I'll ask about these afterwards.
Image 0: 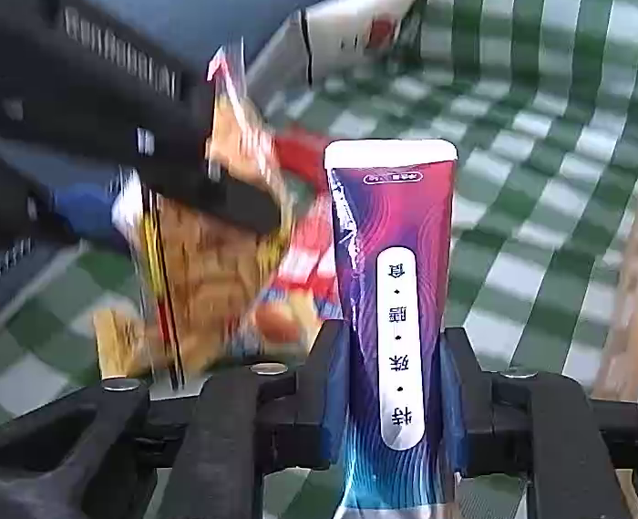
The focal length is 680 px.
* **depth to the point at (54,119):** 157 mm
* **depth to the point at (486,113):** 596 mm
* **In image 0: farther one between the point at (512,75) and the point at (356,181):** The point at (512,75)
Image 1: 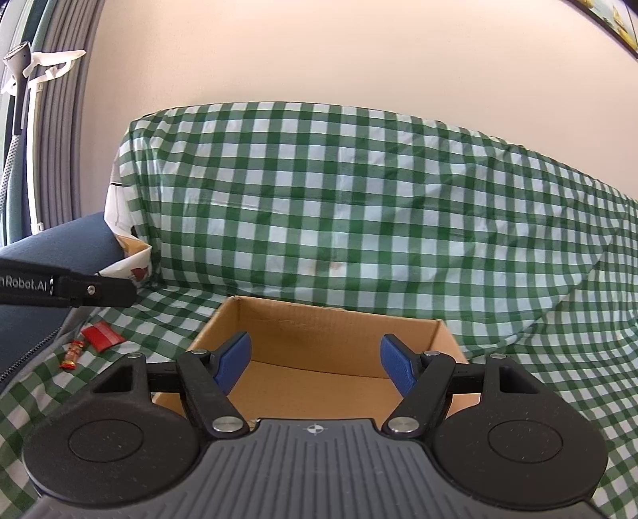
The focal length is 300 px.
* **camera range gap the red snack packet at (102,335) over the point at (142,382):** 336 mm
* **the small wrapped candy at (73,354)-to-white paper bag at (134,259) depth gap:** 133 mm
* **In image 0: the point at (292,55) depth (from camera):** 555 mm
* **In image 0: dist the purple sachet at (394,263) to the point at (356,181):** 15 mm
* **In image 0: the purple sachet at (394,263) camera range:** 111 mm
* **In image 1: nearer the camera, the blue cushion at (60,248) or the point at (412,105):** The blue cushion at (60,248)
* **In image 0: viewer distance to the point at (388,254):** 111 mm
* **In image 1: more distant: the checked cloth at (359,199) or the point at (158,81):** The point at (158,81)
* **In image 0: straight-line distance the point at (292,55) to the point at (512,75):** 224 mm
